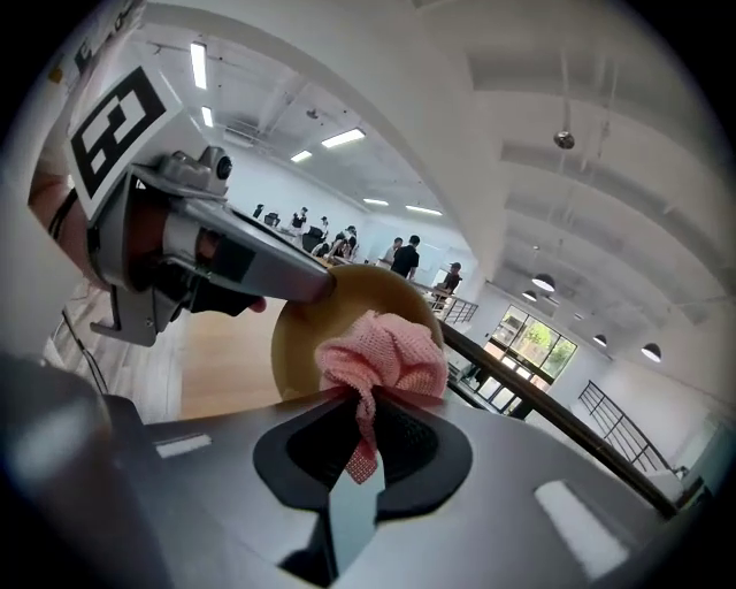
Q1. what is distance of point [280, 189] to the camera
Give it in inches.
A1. 210.4 inches.

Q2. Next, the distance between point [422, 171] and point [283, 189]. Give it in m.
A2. 5.887 metres.

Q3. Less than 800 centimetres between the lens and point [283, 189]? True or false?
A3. True.

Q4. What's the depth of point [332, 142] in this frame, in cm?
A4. 274.0 centimetres.

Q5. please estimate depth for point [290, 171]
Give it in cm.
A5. 518.3 centimetres.

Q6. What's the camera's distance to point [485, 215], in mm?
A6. 3037 millimetres.

